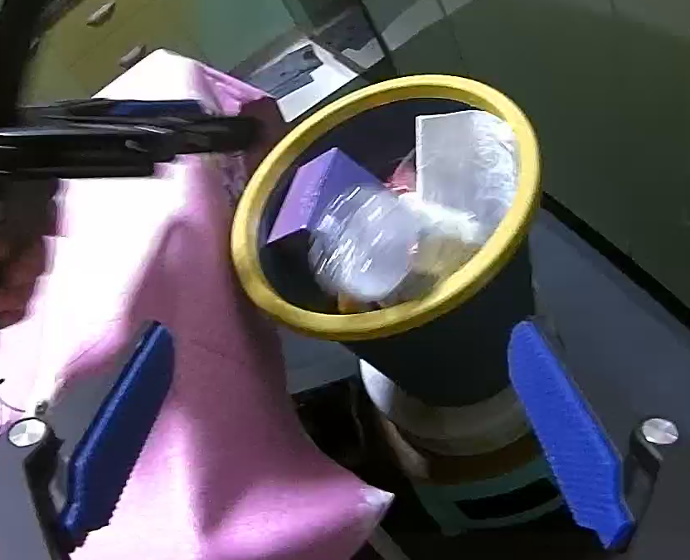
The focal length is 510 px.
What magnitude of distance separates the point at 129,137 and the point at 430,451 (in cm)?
46.8

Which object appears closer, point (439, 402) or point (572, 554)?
point (439, 402)

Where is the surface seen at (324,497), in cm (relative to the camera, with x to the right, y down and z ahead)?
(-1.1, 12.4, 27.2)

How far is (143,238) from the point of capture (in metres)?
0.36

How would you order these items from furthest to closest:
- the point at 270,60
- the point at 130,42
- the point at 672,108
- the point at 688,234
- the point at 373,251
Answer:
the point at 270,60 > the point at 130,42 > the point at 688,234 > the point at 672,108 > the point at 373,251

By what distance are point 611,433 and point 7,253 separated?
0.798 ft

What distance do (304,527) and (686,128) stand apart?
0.54 metres

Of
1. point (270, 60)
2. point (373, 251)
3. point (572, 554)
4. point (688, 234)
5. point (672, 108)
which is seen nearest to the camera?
point (373, 251)

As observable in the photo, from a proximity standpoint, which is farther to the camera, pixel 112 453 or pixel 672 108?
pixel 672 108

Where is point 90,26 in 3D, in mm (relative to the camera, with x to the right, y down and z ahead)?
(-961, -912, 1570)

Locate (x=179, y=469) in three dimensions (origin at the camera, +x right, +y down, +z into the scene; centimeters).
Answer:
(-8.0, 9.6, 23.3)

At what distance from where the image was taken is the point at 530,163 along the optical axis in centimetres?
30.0

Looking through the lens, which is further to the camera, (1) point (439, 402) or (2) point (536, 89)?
(2) point (536, 89)

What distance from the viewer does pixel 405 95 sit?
401mm

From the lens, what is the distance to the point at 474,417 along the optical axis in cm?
48.8

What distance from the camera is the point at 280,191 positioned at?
41.7 centimetres

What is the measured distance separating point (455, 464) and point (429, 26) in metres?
0.79

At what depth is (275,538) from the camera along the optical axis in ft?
0.76

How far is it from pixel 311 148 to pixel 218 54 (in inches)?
67.22

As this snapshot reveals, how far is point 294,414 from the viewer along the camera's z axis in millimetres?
361

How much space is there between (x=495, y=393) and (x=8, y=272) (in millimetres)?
425

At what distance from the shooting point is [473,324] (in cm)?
35.0

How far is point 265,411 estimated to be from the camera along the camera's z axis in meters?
0.32
